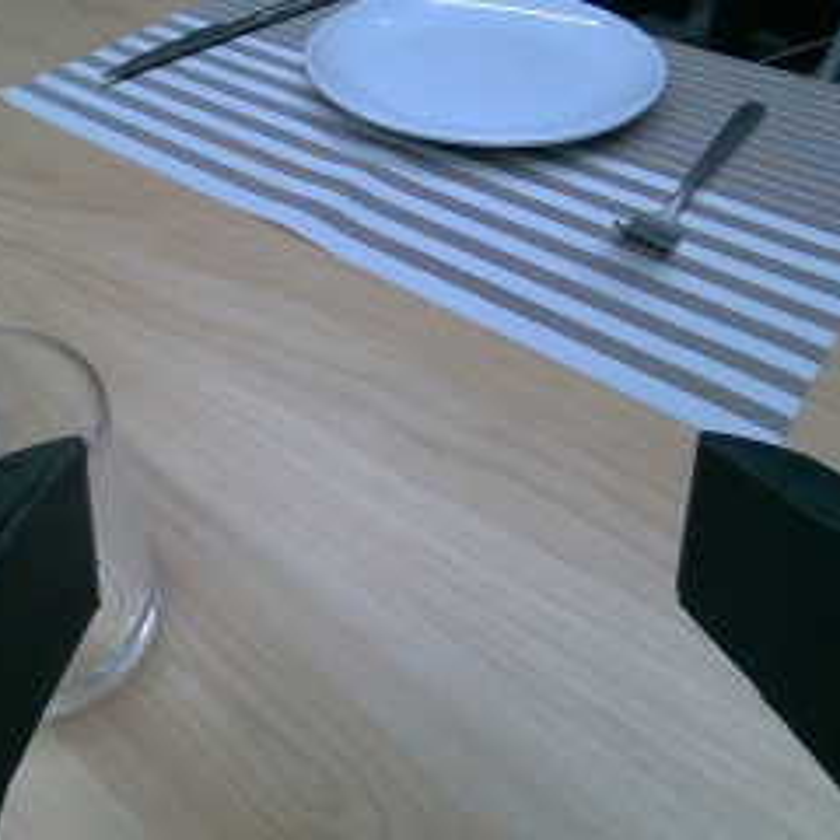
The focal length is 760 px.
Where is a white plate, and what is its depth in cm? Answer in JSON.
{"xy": [456, 71], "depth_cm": 44.0}
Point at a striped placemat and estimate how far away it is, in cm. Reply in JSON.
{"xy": [705, 323], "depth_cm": 30.7}
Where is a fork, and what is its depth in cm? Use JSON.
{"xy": [652, 225], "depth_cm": 34.0}
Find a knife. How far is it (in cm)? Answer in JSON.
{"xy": [197, 40], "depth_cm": 48.3}
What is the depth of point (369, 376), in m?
0.291
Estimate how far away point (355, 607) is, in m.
0.227
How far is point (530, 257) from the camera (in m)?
0.336
